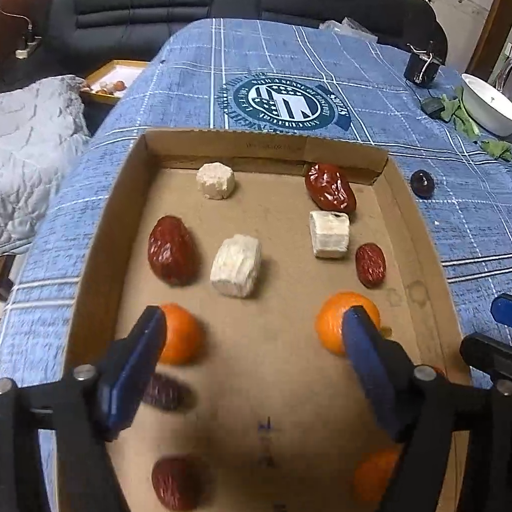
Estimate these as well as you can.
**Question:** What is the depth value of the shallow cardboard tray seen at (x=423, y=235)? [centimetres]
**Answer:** 18.6 centimetres

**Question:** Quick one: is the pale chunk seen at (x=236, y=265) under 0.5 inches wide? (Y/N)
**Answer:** N

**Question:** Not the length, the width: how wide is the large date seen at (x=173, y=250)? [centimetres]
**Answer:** 2.9 centimetres

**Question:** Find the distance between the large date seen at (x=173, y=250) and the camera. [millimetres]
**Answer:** 167 millimetres

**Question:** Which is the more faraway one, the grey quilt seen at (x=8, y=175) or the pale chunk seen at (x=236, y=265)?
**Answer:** The grey quilt

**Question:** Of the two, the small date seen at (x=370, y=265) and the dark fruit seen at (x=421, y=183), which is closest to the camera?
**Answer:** The small date

